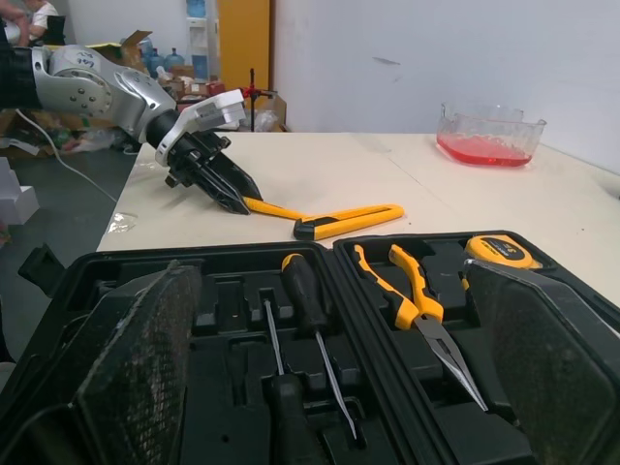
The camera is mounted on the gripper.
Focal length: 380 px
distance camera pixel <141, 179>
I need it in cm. 47.2
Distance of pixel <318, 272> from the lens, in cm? 29.4
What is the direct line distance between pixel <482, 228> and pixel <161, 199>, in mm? 363
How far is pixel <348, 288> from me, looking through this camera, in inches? 10.6
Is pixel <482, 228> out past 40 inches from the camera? no
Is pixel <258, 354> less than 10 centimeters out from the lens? no
